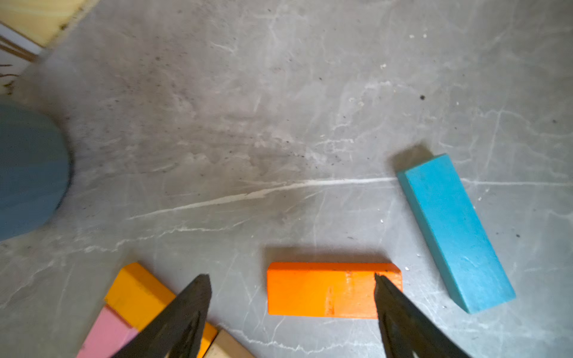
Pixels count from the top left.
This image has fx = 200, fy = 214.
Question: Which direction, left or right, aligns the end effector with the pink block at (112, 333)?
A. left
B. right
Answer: A. left

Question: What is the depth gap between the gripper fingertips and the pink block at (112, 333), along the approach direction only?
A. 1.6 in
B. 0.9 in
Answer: B. 0.9 in

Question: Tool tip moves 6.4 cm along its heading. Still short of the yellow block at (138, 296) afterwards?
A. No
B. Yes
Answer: A. No

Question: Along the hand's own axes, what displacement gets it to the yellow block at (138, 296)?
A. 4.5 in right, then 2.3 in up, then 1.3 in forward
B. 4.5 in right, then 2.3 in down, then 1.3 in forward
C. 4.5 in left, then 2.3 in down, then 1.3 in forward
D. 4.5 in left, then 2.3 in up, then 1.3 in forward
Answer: C. 4.5 in left, then 2.3 in down, then 1.3 in forward

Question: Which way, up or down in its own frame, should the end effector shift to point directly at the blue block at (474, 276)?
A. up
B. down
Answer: B. down

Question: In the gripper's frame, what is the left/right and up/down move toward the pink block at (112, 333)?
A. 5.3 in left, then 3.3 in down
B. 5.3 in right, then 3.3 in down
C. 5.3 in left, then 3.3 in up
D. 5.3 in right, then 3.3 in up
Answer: A. 5.3 in left, then 3.3 in down

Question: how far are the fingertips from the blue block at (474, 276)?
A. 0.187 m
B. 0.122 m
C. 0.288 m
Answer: B. 0.122 m

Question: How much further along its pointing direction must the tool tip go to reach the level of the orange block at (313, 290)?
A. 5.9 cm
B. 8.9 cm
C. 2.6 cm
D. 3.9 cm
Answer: C. 2.6 cm

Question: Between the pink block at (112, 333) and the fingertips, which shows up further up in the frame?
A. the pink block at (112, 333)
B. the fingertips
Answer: B. the fingertips

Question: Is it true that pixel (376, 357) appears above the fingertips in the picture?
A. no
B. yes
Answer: A. no

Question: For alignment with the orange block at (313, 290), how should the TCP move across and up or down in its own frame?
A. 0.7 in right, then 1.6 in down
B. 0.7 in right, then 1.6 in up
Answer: A. 0.7 in right, then 1.6 in down

